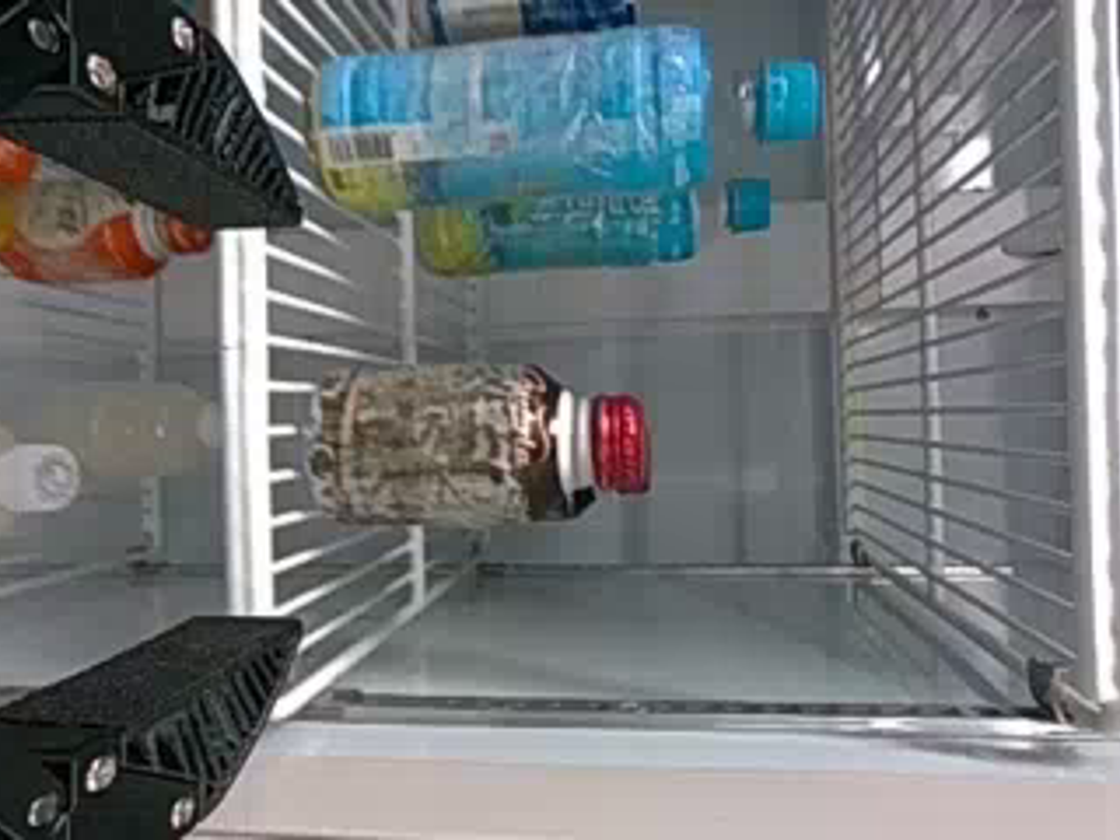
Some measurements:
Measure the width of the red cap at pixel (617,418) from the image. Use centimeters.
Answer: 2.2 centimeters or so.
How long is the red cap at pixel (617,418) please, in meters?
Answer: Estimated 0.037 meters.
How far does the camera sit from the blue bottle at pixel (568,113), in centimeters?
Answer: Estimated at 29.7 centimeters.
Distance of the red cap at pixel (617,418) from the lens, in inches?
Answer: The camera is 11.8 inches from the red cap at pixel (617,418).
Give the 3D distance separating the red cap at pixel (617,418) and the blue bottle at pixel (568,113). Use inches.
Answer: They're about 4.8 inches apart.
